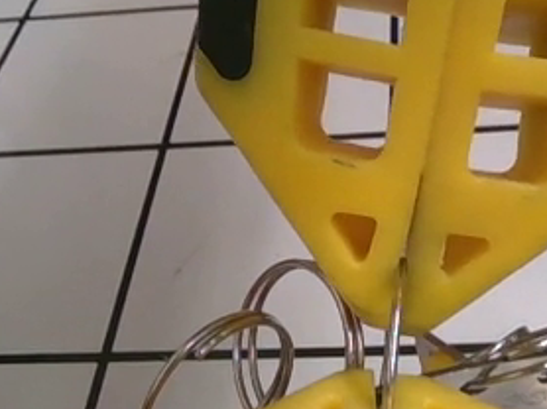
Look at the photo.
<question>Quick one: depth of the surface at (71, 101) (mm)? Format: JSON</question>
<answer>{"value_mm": 378}</answer>
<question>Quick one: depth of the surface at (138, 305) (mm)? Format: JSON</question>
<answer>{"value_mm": 296}</answer>
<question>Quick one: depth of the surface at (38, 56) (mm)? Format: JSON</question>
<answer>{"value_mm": 406}</answer>
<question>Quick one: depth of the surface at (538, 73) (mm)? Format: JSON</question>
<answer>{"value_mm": 76}</answer>
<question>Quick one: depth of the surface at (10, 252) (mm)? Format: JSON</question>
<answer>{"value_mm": 325}</answer>
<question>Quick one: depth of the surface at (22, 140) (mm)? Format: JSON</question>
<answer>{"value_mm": 367}</answer>
